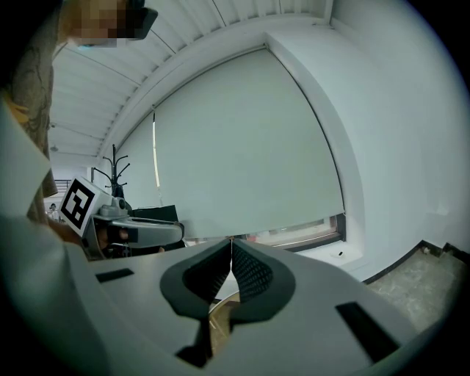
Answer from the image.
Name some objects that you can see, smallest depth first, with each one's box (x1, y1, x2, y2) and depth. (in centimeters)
- white roller blind: [156, 51, 343, 238], 84.7 cm
- white roller blind: [117, 114, 161, 209], 131.8 cm

